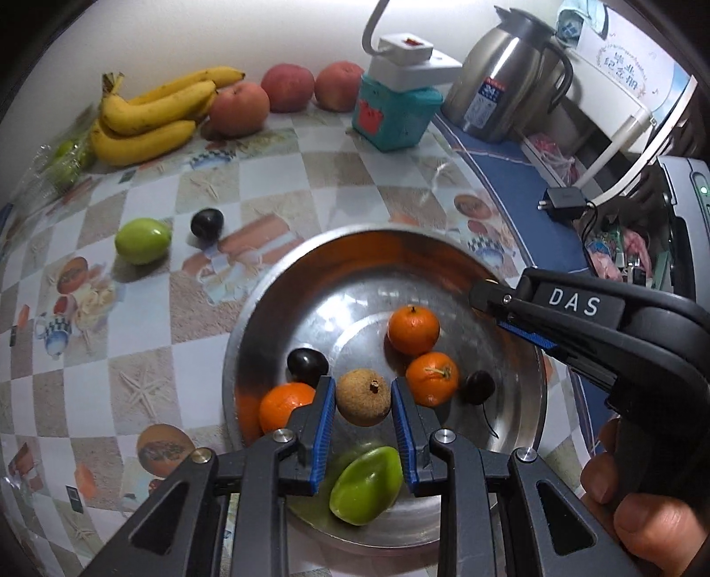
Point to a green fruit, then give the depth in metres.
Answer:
(366, 484), 0.135 metres

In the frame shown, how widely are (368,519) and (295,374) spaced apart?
10.2 centimetres

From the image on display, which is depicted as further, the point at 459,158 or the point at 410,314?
the point at 459,158

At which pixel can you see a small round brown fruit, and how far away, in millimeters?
(363, 397), 105 millimeters

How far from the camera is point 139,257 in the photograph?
16.1 cm

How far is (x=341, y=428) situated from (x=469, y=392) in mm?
99

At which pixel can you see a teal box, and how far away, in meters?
(395,113), 0.237 meters

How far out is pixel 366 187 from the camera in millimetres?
255

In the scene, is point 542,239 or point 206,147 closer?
point 206,147

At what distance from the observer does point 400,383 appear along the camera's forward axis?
112 millimetres

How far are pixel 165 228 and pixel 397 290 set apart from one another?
200 millimetres

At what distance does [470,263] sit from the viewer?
0.695ft

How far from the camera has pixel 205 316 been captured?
0.180 metres

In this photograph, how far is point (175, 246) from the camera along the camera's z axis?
192 mm

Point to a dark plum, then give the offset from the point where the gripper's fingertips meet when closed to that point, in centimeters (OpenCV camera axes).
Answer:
(207, 223), offset (-12.2, -10.6, 5.5)

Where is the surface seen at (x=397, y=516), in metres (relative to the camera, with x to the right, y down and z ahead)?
(0.026, 0.143, 0.151)

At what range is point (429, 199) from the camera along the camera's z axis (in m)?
0.270

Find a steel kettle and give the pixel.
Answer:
(510,84)

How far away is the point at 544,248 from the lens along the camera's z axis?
11.70 inches

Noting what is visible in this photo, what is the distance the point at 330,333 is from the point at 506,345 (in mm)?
151

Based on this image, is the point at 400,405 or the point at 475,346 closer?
the point at 400,405

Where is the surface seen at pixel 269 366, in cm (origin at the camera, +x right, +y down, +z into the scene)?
(-5.9, 3.6, 17.1)

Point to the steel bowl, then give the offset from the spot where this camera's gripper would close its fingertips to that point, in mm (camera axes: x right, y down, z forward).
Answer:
(266, 302), offset (-58, -41, 35)
